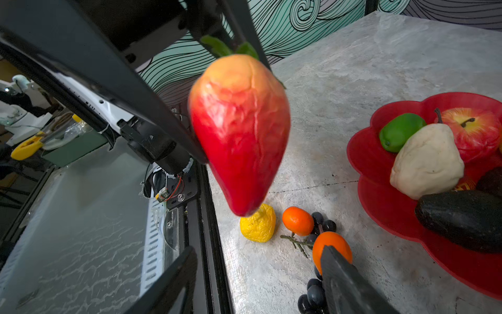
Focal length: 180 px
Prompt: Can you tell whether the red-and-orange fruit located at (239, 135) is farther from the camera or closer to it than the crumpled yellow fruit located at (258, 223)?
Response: Closer

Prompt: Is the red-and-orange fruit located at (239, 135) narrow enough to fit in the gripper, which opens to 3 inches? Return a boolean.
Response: True

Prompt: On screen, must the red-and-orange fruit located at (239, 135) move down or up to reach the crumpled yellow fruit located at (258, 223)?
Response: Down

